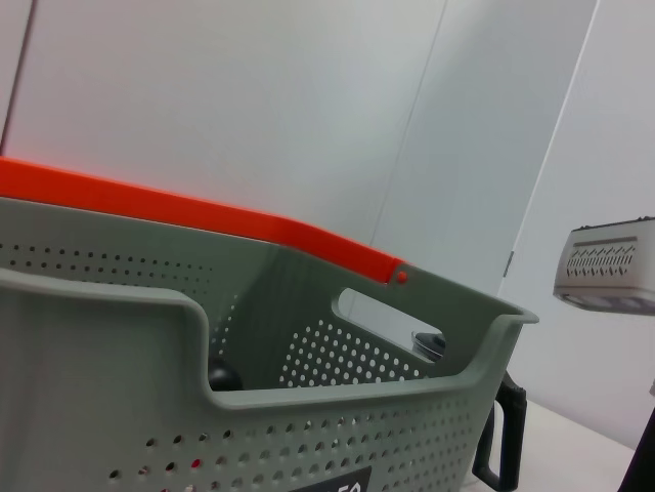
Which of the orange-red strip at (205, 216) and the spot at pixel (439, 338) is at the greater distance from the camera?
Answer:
The spot at pixel (439, 338), I'd say.
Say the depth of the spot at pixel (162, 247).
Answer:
Estimated at 473 millimetres.
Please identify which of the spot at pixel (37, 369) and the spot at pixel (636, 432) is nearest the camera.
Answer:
The spot at pixel (37, 369) is closer.
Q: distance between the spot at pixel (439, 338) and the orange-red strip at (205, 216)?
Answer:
Roughly 252 millimetres.
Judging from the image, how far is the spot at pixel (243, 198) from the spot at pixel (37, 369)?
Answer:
368 millimetres
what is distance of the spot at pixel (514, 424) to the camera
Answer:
It's roughly 545 millimetres from the lens.
